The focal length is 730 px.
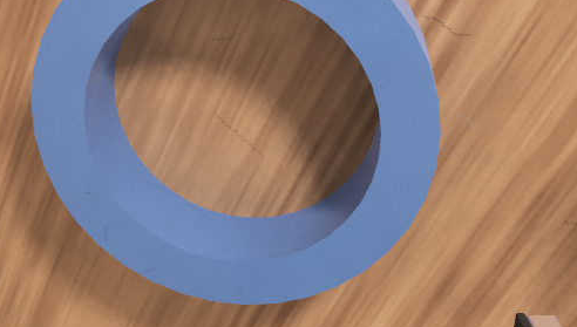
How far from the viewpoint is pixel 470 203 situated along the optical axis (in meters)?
0.212

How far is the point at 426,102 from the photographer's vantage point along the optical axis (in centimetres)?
17.5

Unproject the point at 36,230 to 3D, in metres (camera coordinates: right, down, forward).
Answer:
(-0.081, 0.021, 0.233)

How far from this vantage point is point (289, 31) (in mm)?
195

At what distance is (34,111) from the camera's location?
18.7 centimetres

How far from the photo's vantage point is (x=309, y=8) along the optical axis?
16.8 cm

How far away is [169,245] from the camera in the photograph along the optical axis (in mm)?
201

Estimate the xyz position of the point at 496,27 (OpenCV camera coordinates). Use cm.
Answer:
(5.3, -3.5, 18.9)

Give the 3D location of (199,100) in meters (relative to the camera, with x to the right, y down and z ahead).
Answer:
(-0.025, -0.018, 0.207)

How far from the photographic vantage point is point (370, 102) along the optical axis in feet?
0.662

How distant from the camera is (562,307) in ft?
0.734

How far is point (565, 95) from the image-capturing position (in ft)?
0.640
